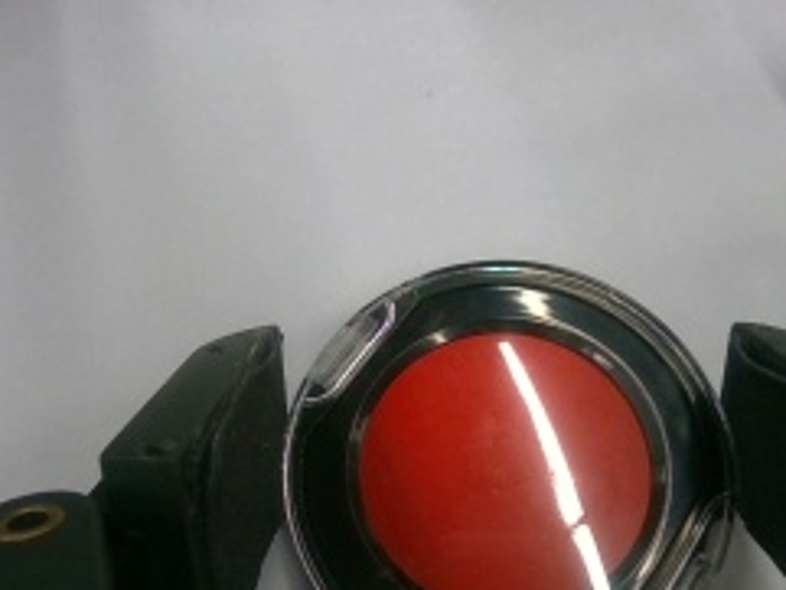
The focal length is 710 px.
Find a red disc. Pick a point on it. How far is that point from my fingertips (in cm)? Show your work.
Where the fingertips would meet: pixel (508, 432), depth ≈ 11.2 cm
Red disc: pixel (503, 461), depth ≈ 8.9 cm
Forward = object depth - fingertip depth = 8.9 - 11.2 = -2.3 cm
Right of the fingertips ≈ -0.2 cm
Down from the fingertips ≈ 0.2 cm
Straight-line distance = sqrt(forward^2 + right^2 + down^2) = sqrt((-2.3)^2 + (-0.2)^2 + 0.2^2) = 2.3 cm
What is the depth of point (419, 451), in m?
0.089
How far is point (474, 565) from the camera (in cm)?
8.4
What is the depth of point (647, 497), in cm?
8.6
